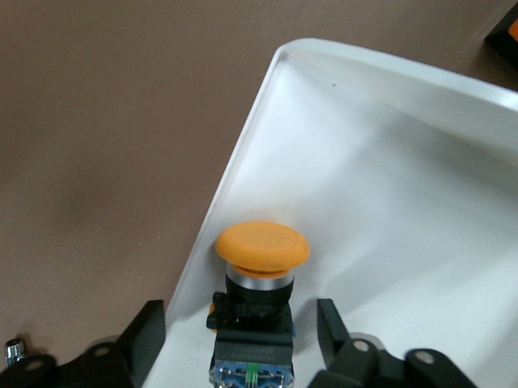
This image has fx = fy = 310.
**End effector frame, image vertical: up or down toward the button at <261, 278>?**
Up.

**Could you estimate how far the button at <261, 278> is from the camera, in cm?**
~12.3 centimetres.

**How far across, left or right, is the button at <261, 278> from the jaws, in cm?**
Right 1.1 centimetres.

